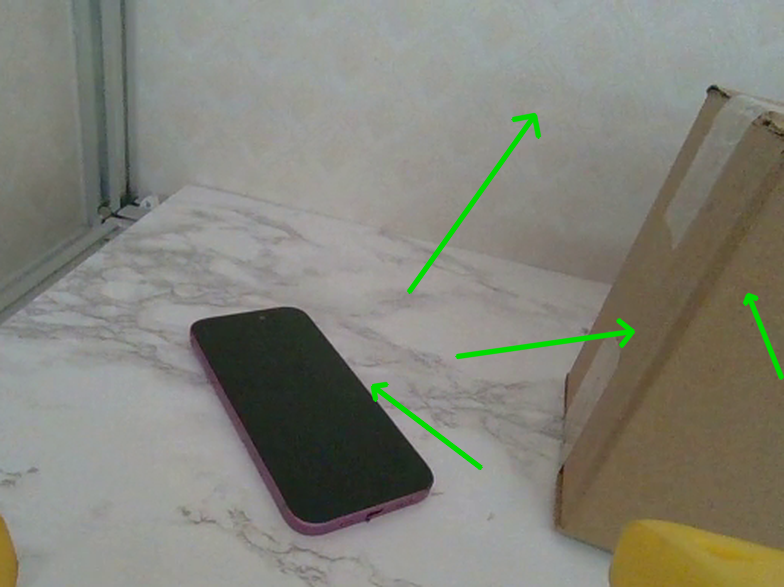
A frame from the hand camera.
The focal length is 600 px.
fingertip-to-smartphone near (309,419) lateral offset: left 0.3 centimetres
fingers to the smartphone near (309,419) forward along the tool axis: 16.5 centimetres
